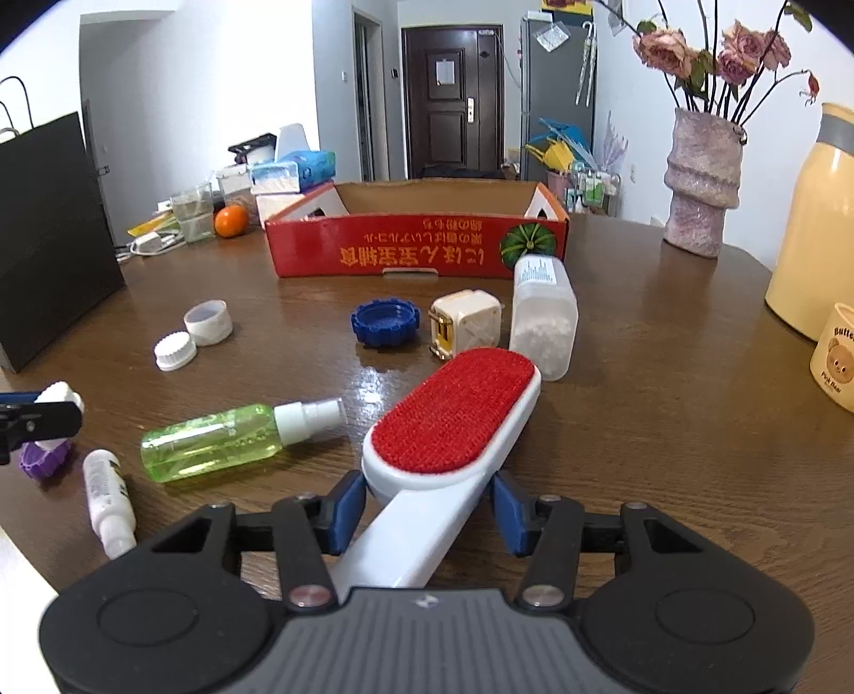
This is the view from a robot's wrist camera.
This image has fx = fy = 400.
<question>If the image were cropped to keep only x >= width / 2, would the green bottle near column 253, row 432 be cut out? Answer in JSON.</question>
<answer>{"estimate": "yes"}</answer>
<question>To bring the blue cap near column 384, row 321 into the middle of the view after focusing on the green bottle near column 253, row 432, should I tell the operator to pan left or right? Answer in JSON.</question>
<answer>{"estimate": "right"}</answer>
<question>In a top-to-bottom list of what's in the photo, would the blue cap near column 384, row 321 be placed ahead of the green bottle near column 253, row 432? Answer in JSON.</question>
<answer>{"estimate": "yes"}</answer>
